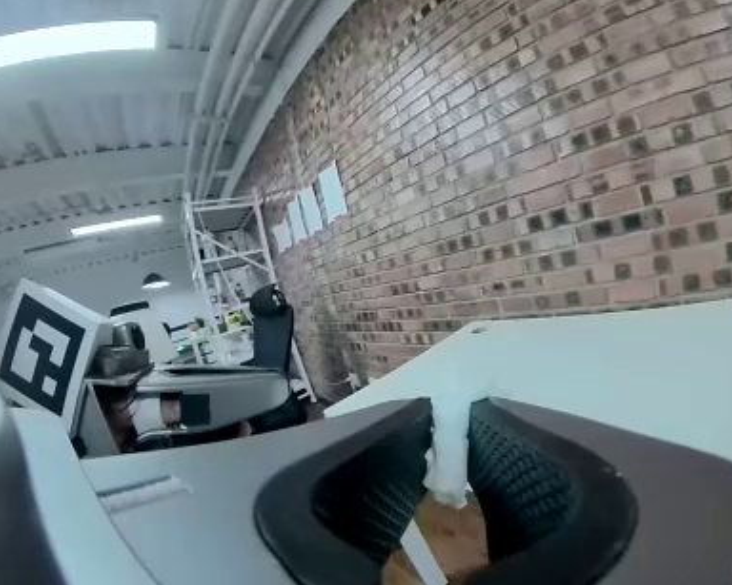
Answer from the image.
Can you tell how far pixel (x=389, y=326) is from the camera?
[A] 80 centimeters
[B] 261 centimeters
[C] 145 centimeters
[C] 145 centimeters
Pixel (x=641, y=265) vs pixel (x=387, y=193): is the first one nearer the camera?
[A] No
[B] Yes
[B] Yes
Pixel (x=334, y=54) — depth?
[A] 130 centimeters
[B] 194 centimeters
[A] 130 centimeters
